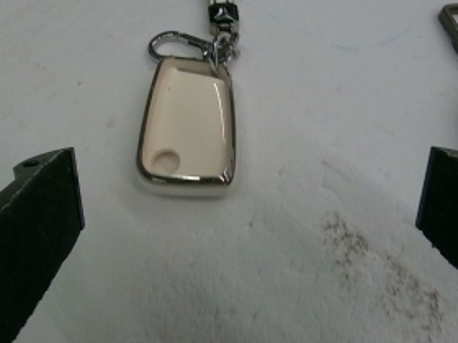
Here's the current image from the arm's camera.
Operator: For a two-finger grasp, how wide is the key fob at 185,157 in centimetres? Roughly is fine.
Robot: 4 cm
